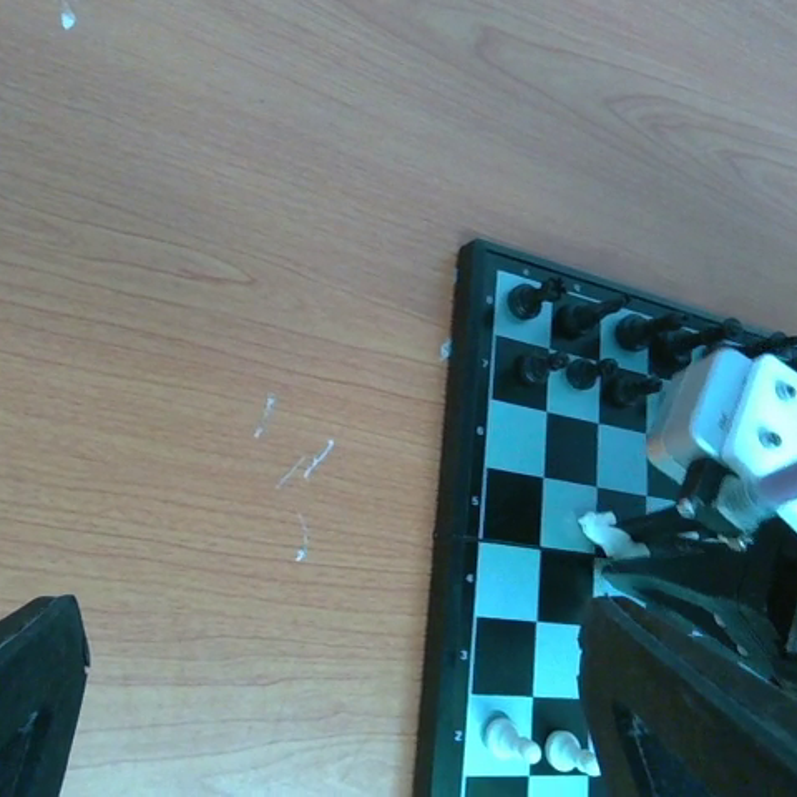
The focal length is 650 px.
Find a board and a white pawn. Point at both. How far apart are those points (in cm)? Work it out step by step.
Board: at (535, 457), depth ≈ 30.2 cm
White pawn: at (505, 743), depth ≈ 26.3 cm
Offset in the image plane ≈ 11.6 cm
Depth offset = 30.2 - 26.3 = 3.9 cm
Total distance = √(offset in the image plane² + depth offset²) = √(11.6² + 3.9²) = 12.2 cm
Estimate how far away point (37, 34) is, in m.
0.266
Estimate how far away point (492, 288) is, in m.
0.309
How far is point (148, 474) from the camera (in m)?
0.253
